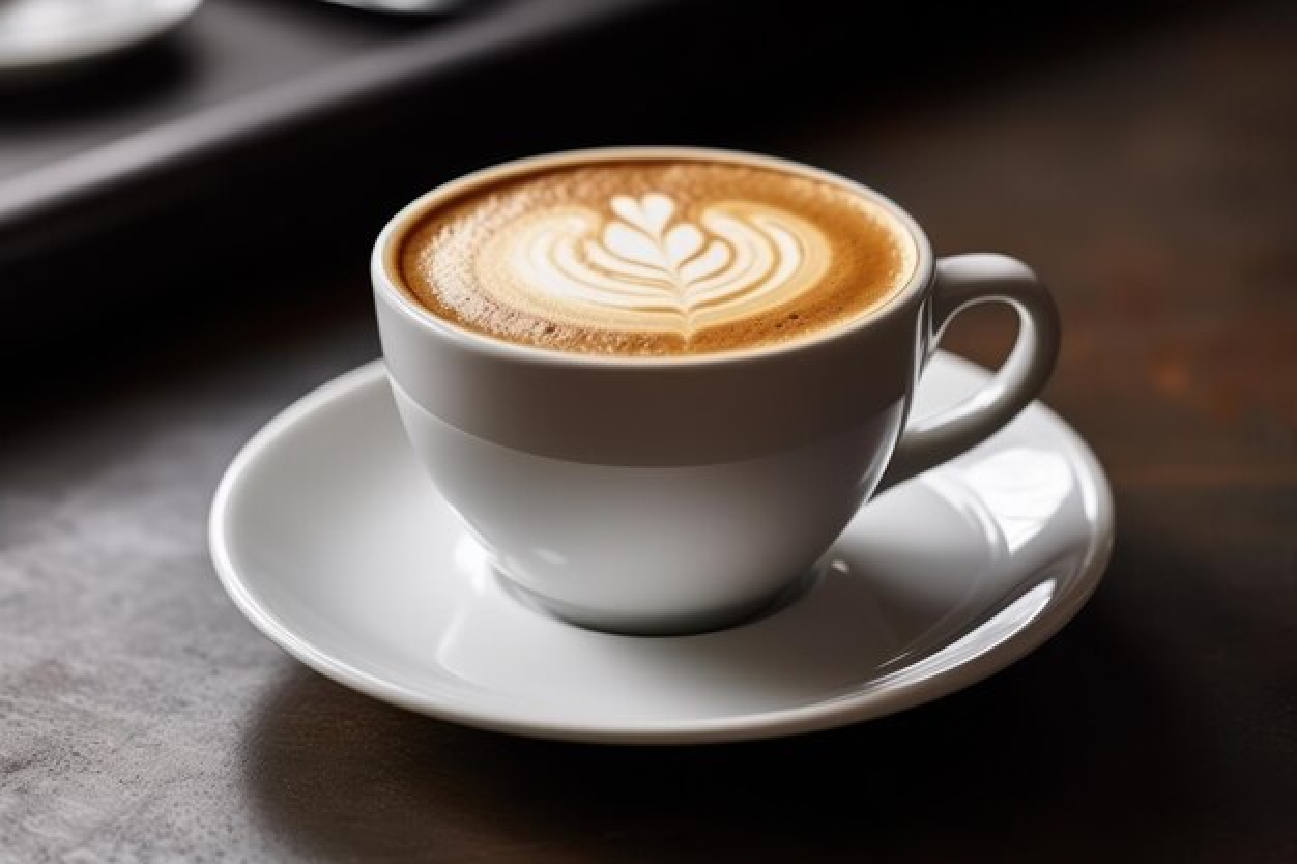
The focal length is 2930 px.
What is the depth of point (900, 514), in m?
0.554
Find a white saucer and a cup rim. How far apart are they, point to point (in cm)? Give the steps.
White saucer: at (554, 678), depth ≈ 49.6 cm
Cup rim: at (632, 361), depth ≈ 47.5 cm
Offset across the image ≈ 5.5 cm
Depth offset = 49.6 - 47.5 = 2.1 cm
Straight-line distance = sqrt(offset across the image^2 + depth offset^2) = sqrt(5.5^2 + 2.1^2) = 5.9 cm
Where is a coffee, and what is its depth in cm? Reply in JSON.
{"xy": [655, 255], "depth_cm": 52.8}
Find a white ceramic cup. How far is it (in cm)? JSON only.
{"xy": [688, 434], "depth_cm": 48.1}
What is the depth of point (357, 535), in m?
0.541
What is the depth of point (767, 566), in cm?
50.5
